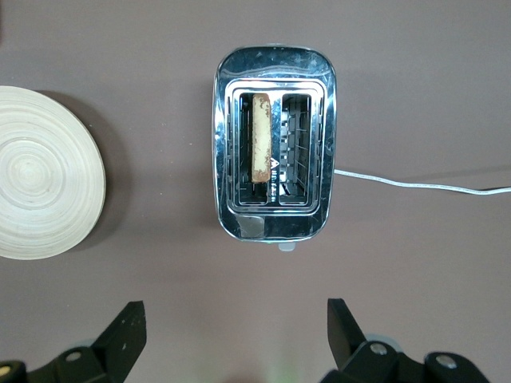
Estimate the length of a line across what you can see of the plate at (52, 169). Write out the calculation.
Physical span: about 27.4 cm
Edge pixels: (52, 100), (52, 255)
Apparent span = 255 - 100 = 155 px
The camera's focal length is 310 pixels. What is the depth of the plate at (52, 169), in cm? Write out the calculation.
Distance = focal length * physical span / apparent span = 310 * 27.4 / 155 = 54.8 cm
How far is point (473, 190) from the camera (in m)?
0.581
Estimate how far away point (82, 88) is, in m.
0.538
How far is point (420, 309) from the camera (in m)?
0.634
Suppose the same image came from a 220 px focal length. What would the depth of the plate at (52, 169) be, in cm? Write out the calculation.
Distance = focal length * physical span / apparent span = 220 * 27.4 / 155 = 38.9 cm
